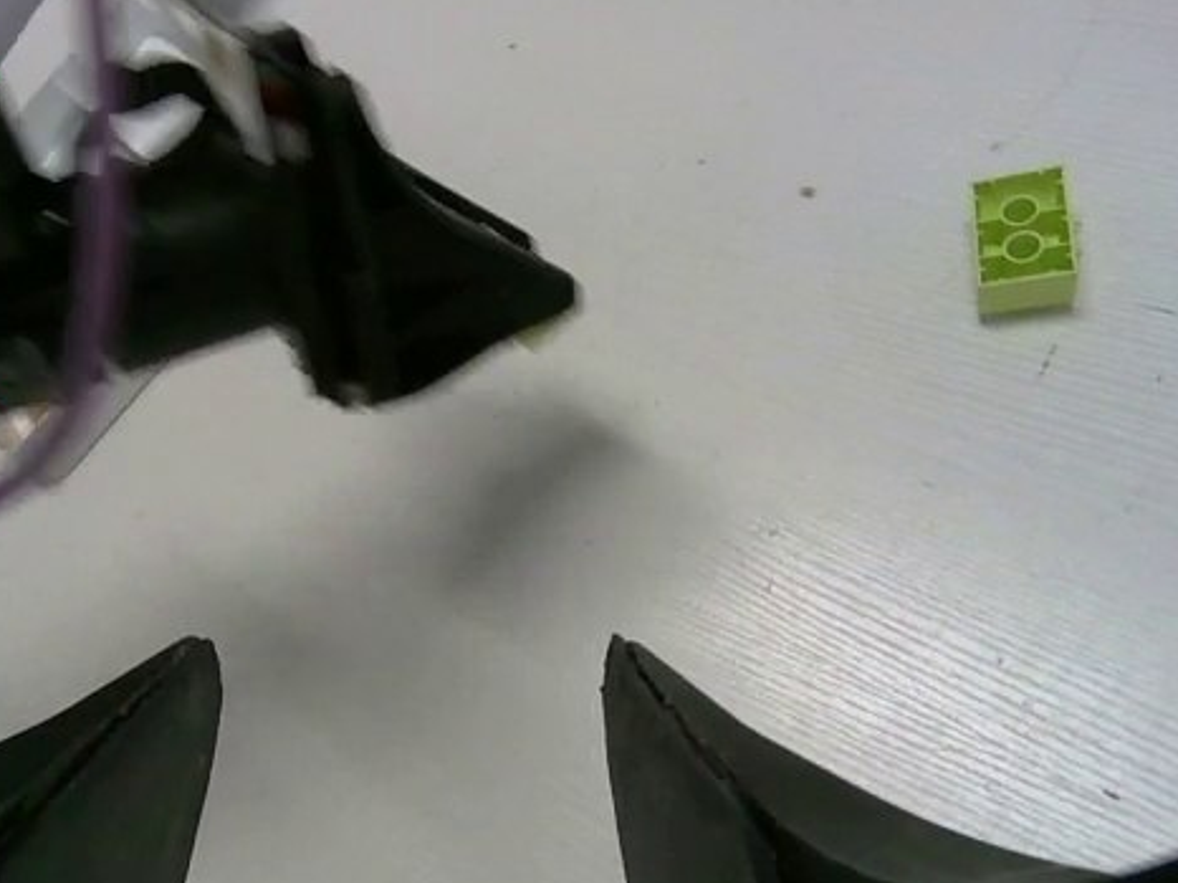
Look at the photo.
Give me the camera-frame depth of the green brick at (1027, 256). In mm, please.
364 mm.

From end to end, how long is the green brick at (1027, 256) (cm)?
5.2 cm.

